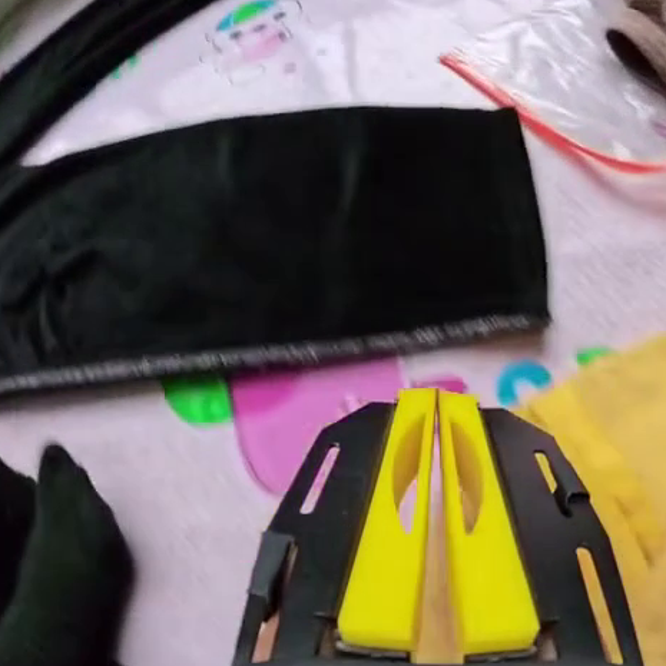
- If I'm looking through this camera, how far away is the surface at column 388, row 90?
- 36.7 cm
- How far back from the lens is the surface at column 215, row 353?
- 34.2 cm
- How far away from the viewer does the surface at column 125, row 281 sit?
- 38.4 cm
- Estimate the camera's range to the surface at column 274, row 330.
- 33.5 cm
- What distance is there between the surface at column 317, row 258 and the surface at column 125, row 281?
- 19.9 cm
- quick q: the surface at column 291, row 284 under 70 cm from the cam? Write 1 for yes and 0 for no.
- 1
